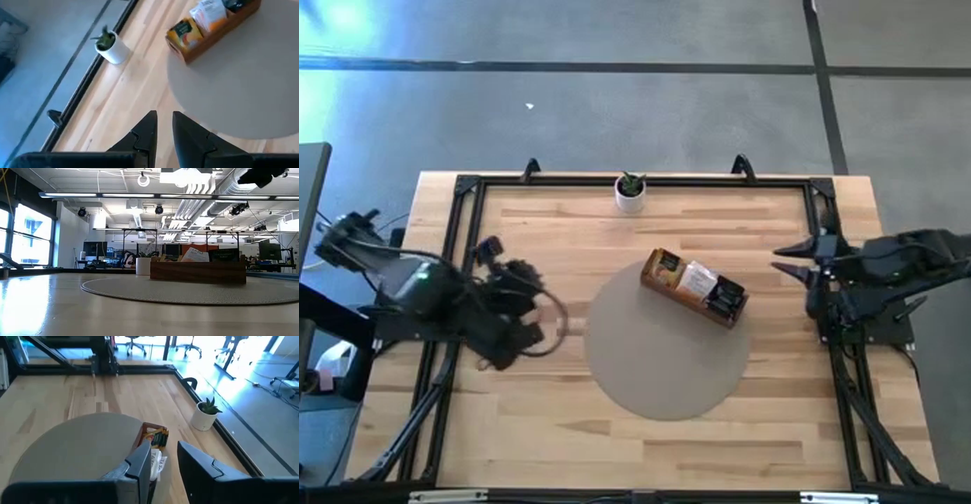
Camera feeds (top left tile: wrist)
To grasp the tray at x=223, y=26, the jaws have to slide right.
The end effector points straight at the tea at x=209, y=10 after shifting 127 millimetres right and 104 millimetres up.
The along-axis distance from the fingertips to the tray at x=223, y=26 works out to 346 millimetres.
Along the camera's viewing axis, the tea at x=209, y=10 is 393 millimetres out.
